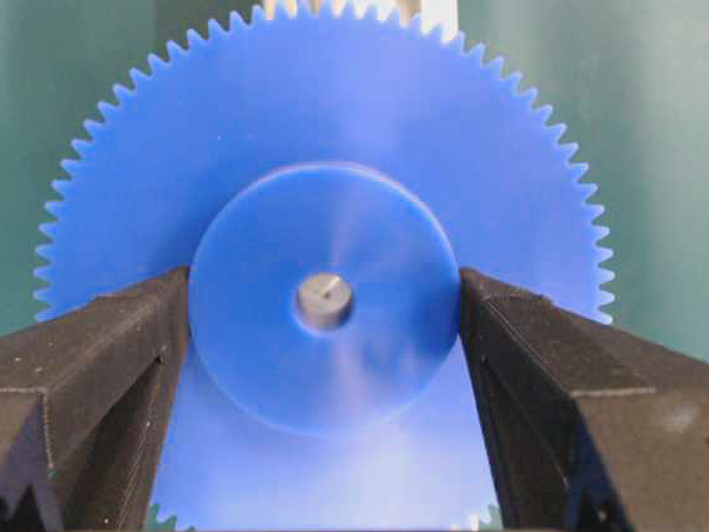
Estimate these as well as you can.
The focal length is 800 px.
The estimated distance from the surface at x=668, y=330 to the surface at x=77, y=503 is 17.1cm.
Seen from the camera, the surface at x=176, y=22 lies further off than the surface at x=663, y=477 by about 17.1cm.
Seen from the camera, the surface at x=610, y=145 lies at a depth of 24.0cm.
